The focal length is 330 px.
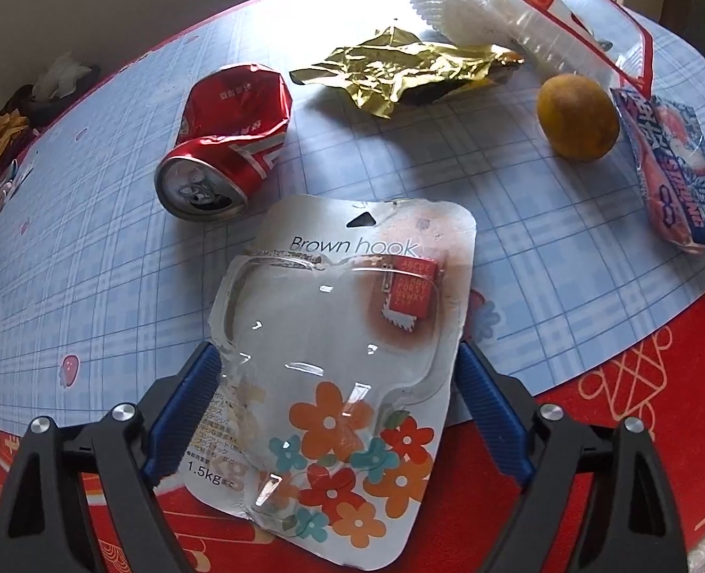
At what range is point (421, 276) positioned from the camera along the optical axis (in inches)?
4.93

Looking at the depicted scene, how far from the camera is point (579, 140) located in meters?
0.13

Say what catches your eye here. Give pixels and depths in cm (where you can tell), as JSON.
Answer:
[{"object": "crumpled gold wrapper", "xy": [391, 66], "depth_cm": 19.4}, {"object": "crushed red can", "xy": [226, 141], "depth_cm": 13.7}, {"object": "table", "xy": [98, 264], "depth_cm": 19.6}, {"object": "red header", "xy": [561, 8]}, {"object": "hook pack", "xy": [338, 344], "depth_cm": 12.3}]

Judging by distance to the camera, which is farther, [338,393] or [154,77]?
[154,77]

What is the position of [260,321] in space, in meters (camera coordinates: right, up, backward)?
(-0.039, -0.015, -0.137)

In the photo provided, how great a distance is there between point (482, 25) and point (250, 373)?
0.863ft

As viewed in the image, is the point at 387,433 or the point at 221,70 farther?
the point at 221,70

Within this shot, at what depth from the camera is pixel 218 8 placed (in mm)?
825

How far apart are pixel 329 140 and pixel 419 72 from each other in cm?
7.8

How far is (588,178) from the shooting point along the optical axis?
0.476ft

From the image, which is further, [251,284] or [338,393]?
[251,284]

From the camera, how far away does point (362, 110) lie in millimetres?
196

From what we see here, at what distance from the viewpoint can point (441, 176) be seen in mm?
164

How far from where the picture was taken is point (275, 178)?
18.6 cm

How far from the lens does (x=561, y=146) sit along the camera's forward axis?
141mm

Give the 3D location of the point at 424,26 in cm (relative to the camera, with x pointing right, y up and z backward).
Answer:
(7.3, 24.4, -23.4)

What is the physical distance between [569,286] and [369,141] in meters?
0.14

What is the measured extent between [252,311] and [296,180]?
0.276 feet
